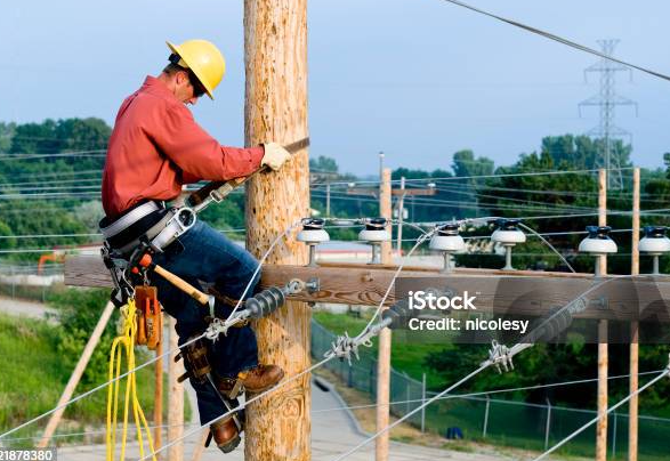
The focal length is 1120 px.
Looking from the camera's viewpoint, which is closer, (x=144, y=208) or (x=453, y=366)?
(x=144, y=208)

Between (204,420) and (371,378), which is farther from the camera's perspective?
(371,378)

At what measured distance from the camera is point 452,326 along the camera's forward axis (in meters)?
5.61

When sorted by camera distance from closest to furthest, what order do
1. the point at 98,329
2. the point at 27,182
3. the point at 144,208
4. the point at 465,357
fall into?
the point at 144,208, the point at 98,329, the point at 465,357, the point at 27,182

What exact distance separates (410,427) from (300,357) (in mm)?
23273

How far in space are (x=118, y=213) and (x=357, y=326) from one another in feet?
143

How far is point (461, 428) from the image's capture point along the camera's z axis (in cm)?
2824

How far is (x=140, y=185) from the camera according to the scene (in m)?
5.20

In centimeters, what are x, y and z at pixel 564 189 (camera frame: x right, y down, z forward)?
(735, -130, 3586)

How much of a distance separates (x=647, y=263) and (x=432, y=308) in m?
24.0

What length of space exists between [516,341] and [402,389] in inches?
959

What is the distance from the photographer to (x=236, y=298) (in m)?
5.47

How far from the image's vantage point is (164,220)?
5.20 m

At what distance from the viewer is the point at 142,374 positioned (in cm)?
3102

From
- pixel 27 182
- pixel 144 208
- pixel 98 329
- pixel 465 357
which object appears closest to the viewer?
pixel 144 208

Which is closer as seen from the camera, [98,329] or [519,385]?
[98,329]

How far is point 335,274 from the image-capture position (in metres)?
5.36

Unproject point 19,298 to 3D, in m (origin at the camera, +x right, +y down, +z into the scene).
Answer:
(-11.15, 2.40, 39.57)

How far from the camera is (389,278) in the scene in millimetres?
5235

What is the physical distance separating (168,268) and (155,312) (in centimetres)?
22

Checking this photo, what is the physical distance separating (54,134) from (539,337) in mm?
64433

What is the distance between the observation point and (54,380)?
28451mm

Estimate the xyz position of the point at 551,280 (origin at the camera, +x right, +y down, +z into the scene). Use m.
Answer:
(0.94, 0.22, 4.88)
